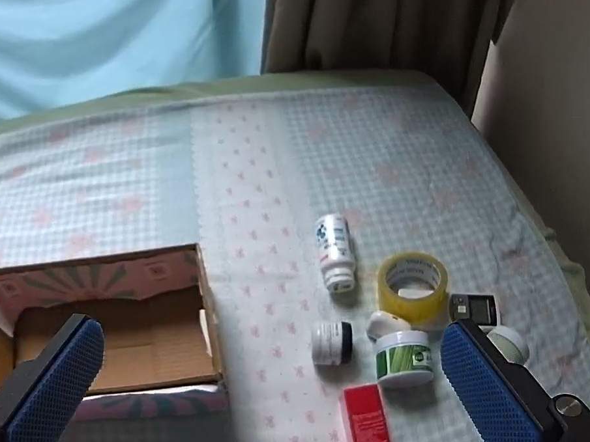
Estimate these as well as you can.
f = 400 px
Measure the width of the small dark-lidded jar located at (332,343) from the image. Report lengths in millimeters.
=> 49 mm, roughly.
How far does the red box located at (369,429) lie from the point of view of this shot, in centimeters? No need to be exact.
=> I'd estimate 39 cm.
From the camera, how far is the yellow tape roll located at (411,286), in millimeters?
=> About 550 mm.
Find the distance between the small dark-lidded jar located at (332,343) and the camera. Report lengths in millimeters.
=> It's roughly 453 mm from the lens.
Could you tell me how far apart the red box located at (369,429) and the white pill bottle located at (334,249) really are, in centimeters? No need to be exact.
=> About 24 cm apart.
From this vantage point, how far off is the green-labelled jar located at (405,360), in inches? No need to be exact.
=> Looks like 17 in.
